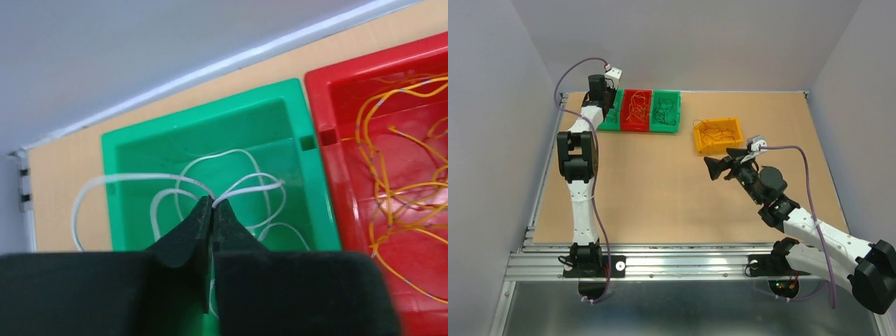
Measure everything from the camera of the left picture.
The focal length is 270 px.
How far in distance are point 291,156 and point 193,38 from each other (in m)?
0.112

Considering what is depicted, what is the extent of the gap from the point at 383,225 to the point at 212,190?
0.403 feet

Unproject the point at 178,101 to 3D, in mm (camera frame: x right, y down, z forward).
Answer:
(-42, -63, 242)

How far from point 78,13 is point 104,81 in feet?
0.235

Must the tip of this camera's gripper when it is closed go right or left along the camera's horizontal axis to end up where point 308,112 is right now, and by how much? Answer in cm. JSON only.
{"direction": "right", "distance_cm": 4.5}

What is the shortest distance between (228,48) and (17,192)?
0.963ft

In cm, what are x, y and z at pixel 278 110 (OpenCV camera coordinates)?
(2.8, -3.3, 14.6)

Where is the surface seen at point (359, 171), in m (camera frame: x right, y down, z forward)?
(0.092, -0.001, 0.188)

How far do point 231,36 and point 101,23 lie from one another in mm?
90

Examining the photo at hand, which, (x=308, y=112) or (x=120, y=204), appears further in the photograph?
(x=120, y=204)

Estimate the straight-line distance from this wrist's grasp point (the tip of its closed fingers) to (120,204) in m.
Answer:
0.057

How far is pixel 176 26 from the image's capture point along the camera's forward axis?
18.3 centimetres

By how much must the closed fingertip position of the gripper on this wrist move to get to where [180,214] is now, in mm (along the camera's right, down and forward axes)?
(-29, 17, 63)

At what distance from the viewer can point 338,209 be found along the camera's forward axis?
12.1cm

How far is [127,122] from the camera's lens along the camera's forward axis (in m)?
0.256

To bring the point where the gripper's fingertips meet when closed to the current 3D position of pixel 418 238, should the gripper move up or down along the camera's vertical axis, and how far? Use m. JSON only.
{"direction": "down", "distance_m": 0.027}

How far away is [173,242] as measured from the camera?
83 millimetres

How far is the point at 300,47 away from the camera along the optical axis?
0.216 meters

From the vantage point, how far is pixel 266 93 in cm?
13.7

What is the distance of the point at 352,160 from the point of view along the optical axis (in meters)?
0.189

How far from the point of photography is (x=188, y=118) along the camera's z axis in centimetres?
15.1

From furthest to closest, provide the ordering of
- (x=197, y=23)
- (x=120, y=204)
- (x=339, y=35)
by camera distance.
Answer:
1. (x=339, y=35)
2. (x=197, y=23)
3. (x=120, y=204)

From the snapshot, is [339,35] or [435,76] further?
[339,35]

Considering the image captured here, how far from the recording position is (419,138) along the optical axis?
7.06 inches

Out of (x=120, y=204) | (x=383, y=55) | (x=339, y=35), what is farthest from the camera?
(x=339, y=35)

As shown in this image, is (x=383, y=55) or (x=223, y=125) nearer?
(x=383, y=55)

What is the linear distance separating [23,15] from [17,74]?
60mm
